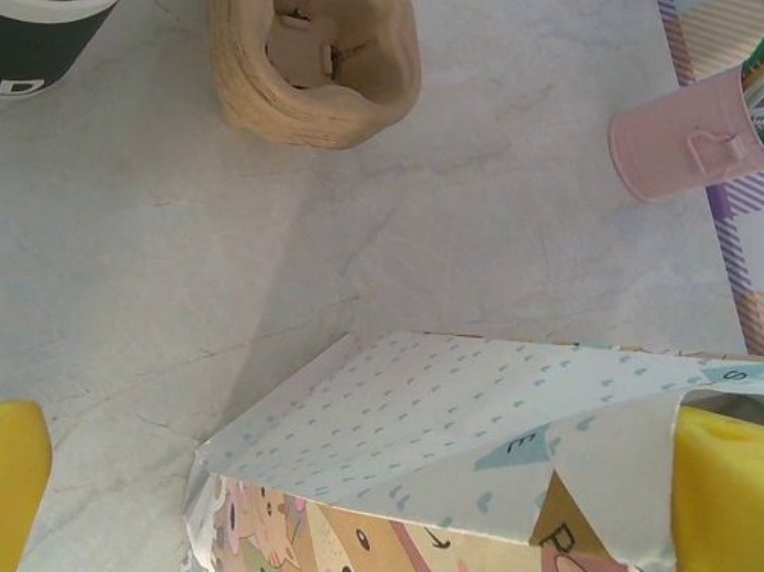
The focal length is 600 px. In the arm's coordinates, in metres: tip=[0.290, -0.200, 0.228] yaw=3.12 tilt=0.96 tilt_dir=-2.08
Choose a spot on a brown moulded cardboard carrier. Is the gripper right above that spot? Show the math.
Brown moulded cardboard carrier: pixel (314, 32)
Where the gripper would land: (59, 434)
Error right in the image ~ 0.096 m
Error up in the image ~ 0.213 m
Image right, in the arm's axes = (cos(yaw), sin(yaw)) = (cos(3.12), sin(3.12)) = (-1.000, 0.022)
Image up, in the arm's axes = (-sin(yaw), cos(yaw)) = (-0.022, -1.000)
Move = error right * image right + error up * image up = 0.096 * (-1.000, 0.022) + 0.213 * (-0.022, -1.000) = (-0.101, -0.211) m
Target = tip + move = (0.290, -0.200) + (-0.101, -0.211) = (0.189, -0.411) m
Distance to move = sqrt((-0.101)**2 + (-0.211)**2) = 0.234 m
Lined up (within 0.02 m)? 0.234 >= 0.02, so no
